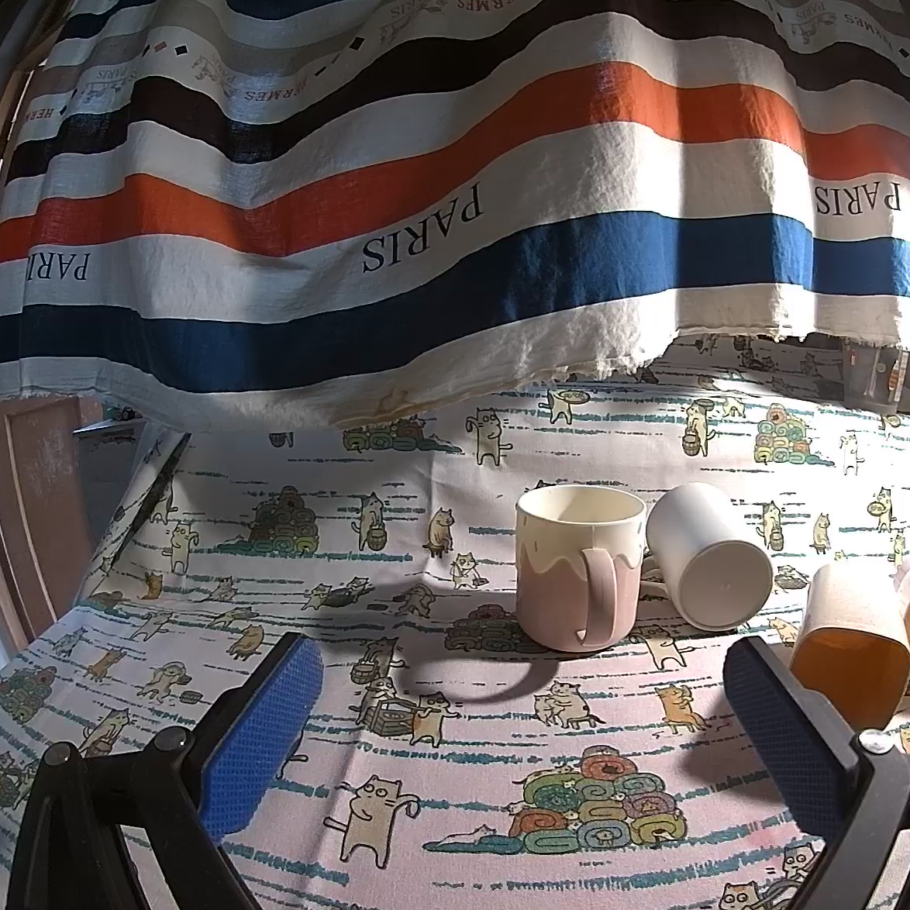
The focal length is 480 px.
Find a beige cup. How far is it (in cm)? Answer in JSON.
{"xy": [580, 536], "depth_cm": 26.2}
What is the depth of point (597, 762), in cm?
20.2
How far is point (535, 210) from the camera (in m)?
0.28
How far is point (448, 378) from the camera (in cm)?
31.9
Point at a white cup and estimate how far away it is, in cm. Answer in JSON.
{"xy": [717, 574], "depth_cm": 29.2}
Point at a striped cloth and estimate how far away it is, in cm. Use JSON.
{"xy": [334, 203], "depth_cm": 33.7}
